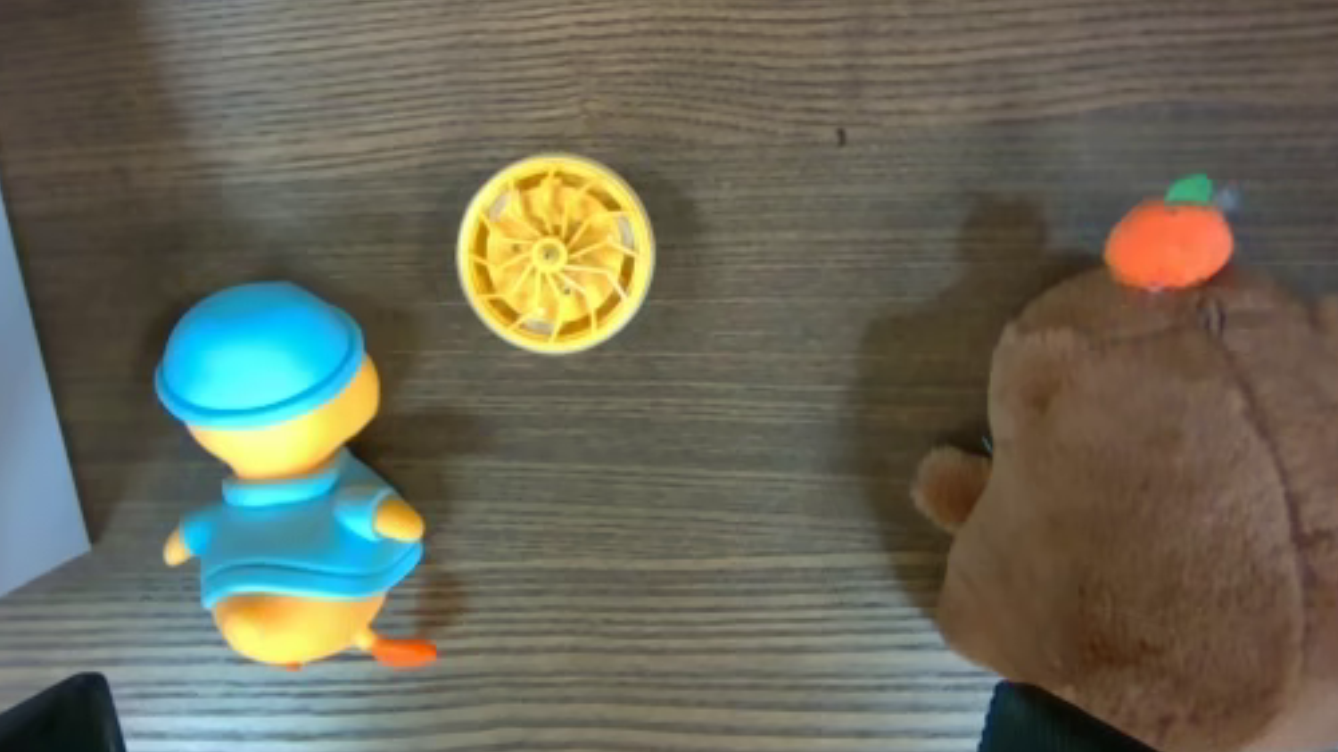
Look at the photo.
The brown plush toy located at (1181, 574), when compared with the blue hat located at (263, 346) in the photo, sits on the right.
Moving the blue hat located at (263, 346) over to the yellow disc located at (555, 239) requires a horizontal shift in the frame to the right.
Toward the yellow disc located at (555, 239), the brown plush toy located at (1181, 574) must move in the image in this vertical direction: up.
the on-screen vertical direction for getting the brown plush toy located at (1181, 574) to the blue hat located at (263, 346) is up
